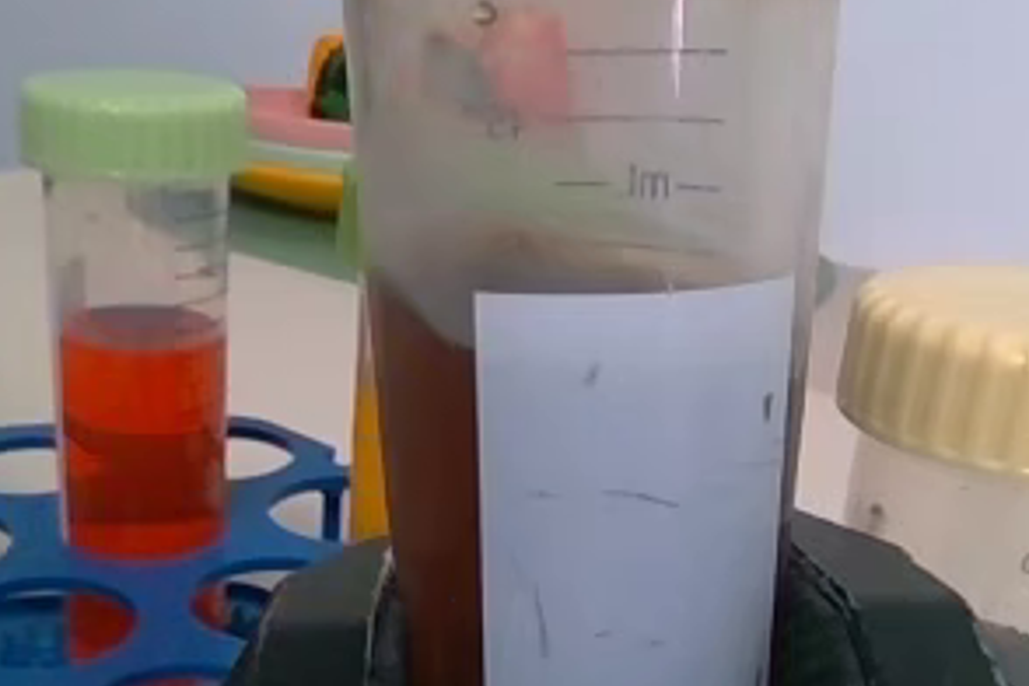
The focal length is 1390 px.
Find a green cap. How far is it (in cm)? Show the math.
Pixel: (117, 124)
Edge pixels: (22, 126), (246, 126)
Apparent size = 246 - 22 = 224 px
Physical size: about 3.3 cm
Depth = focal length * physical size / apparent size = 1390 * 3.3 / 224 = 20.5 cm
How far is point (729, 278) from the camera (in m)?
0.072
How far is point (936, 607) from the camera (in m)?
0.080
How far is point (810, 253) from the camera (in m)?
0.077
